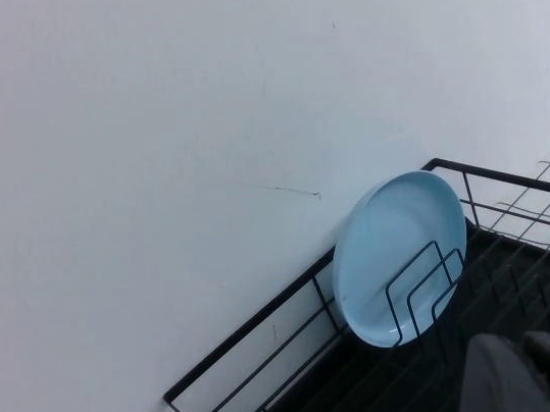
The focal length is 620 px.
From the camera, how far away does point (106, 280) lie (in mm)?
486

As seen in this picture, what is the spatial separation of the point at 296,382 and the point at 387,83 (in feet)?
1.080

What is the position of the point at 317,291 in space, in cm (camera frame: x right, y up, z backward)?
(4.4, -8.8, -63.7)

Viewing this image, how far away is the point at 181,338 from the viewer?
543mm

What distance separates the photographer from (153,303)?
0.518 meters

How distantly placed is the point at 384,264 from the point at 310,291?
0.278ft

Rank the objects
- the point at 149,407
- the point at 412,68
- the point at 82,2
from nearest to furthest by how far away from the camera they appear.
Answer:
the point at 82,2 → the point at 149,407 → the point at 412,68

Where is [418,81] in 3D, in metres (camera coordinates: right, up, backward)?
(0.154, 0.134, -0.670)

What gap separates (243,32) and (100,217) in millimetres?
193

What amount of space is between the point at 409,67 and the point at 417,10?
0.186ft

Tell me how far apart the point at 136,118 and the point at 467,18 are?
413mm

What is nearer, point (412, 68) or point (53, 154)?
point (53, 154)

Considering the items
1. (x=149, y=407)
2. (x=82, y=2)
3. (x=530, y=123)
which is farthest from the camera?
(x=530, y=123)

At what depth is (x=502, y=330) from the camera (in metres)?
0.633

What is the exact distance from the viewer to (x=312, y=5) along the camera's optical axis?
0.560 metres

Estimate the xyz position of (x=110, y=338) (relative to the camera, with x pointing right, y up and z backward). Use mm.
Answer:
(-132, -106, -498)

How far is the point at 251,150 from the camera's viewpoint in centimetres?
55.2

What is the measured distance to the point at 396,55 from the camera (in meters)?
0.640

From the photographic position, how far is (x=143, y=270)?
505 mm

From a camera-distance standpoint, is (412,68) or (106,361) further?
(412,68)

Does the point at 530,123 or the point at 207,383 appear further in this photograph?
the point at 530,123

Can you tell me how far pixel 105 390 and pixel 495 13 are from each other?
0.585 metres

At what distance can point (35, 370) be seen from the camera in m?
0.463
